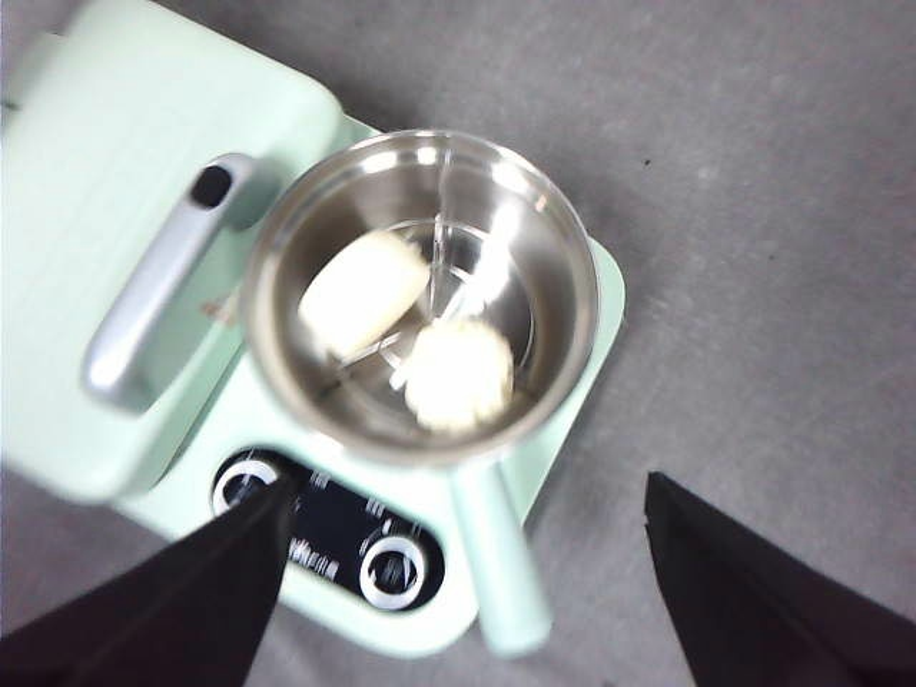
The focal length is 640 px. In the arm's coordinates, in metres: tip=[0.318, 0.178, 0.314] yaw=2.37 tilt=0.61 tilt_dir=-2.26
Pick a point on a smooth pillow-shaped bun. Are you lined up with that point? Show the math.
Smooth pillow-shaped bun: pixel (364, 294)
Going straight down, the gripper lands at: (489, 498)
Gap right in the picture ~ -0.057 m
Gap up in the picture ~ 0.088 m
Picture right, in the arm's axes = (cos(yaw), sin(yaw)) = (cos(2.37), sin(2.37)) = (-0.717, 0.697)
Picture up, in the arm's axes = (-sin(yaw), cos(yaw)) = (-0.697, -0.717)
Move = gap right * picture right + gap up * picture up = -0.057 * (-0.717, 0.697) + 0.088 * (-0.697, -0.717) = (-0.020, -0.103) m
New position = tip + move = (0.318, 0.178) + (-0.020, -0.103) = (0.298, 0.075) m
Length of the move = sqrt((-0.020)**2 + (-0.103)**2) = 0.105 m
Lined up (within 0.02 m)? 0.105 >= 0.02, so no
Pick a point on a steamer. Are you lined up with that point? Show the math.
Steamer: pixel (424, 294)
Going straight down, the gripper lands at: (489, 498)
Gap right in the picture ~ -0.033 m
Gap up in the picture ~ 0.095 m
Picture right, in the arm's axes = (cos(yaw), sin(yaw)) = (cos(2.37), sin(2.37)) = (-0.717, 0.697)
Picture up, in the arm's axes = (-sin(yaw), cos(yaw)) = (-0.697, -0.717)
Move = gap right * picture right + gap up * picture up = -0.033 * (-0.717, 0.697) + 0.095 * (-0.697, -0.717) = (-0.043, -0.091) m
New position = tip + move = (0.318, 0.178) + (-0.043, -0.091) = (0.275, 0.087) m
Length of the move = sqrt((-0.043)**2 + (-0.091)**2) = 0.101 m
Lined up (within 0.02 m)? 0.101 >= 0.02, so no
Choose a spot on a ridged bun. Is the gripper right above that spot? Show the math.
Ridged bun: pixel (458, 375)
Going straight down, the gripper lands at: (489, 498)
Gap right in the picture ~ -0.015 m
Gap up in the picture ~ 0.054 m
Picture right, in the arm's axes = (cos(yaw), sin(yaw)) = (cos(2.37), sin(2.37)) = (-0.717, 0.697)
Picture up, in the arm's axes = (-sin(yaw), cos(yaw)) = (-0.697, -0.717)
Move = gap right * picture right + gap up * picture up = -0.015 * (-0.717, 0.697) + 0.054 * (-0.697, -0.717) = (-0.027, -0.049) m
New position = tip + move = (0.318, 0.178) + (-0.027, -0.049) = (0.291, 0.129) m
Length of the move = sqrt((-0.027)**2 + (-0.049)**2) = 0.056 m
Lined up (within 0.02 m)? 0.056 >= 0.02, so no
